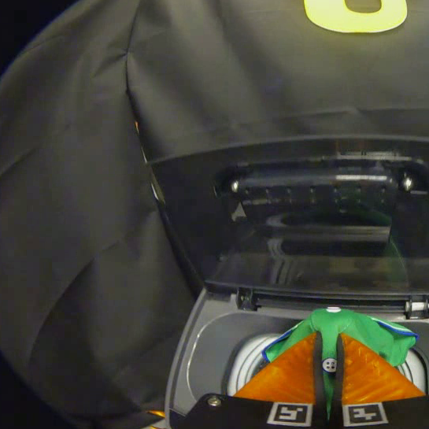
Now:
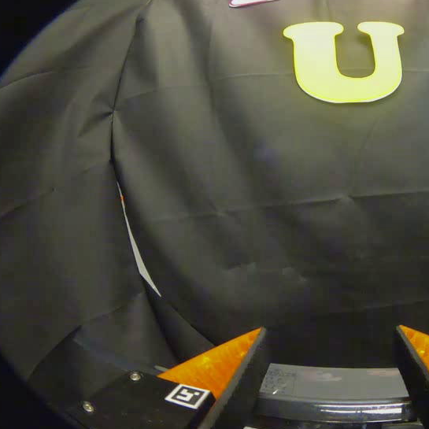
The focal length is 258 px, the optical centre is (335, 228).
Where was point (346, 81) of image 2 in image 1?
[354, 15]
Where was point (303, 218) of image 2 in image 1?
[312, 131]
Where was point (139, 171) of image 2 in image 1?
[155, 98]
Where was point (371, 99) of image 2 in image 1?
[378, 30]
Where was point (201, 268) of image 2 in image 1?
hidden
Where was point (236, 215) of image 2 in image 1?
[249, 129]
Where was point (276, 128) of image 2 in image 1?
[287, 52]
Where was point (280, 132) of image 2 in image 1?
[291, 55]
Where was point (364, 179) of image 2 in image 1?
[370, 97]
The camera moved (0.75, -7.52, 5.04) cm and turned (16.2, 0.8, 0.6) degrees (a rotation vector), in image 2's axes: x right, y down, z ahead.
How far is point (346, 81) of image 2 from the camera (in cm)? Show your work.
Same point in image 1: (354, 15)
Lens distortion: too large to triangulate
Estimated depth ≈ 54.0 cm
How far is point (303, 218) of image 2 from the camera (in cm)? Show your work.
Same point in image 1: (312, 131)
Lens distortion: too large to triangulate
Estimated depth ≈ 62.6 cm
